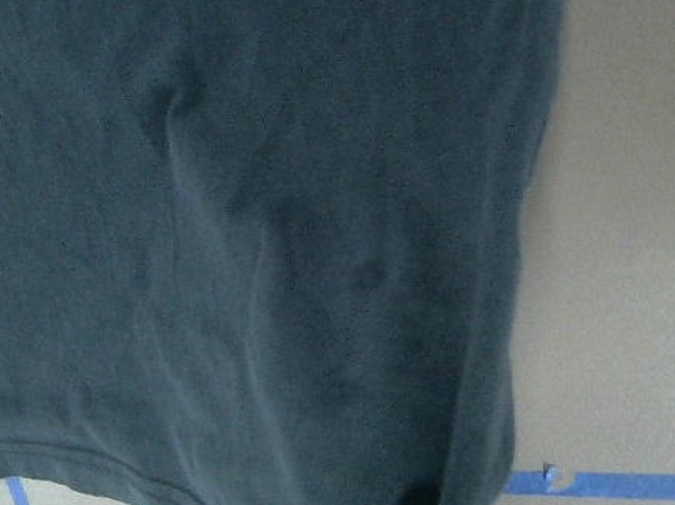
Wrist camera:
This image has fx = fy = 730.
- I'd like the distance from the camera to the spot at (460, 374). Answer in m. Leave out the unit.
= 0.23
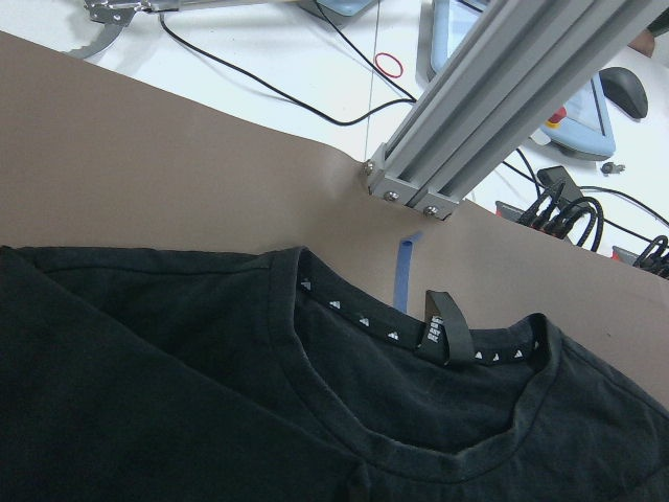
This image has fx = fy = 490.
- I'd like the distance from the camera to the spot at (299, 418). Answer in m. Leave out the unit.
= 0.25
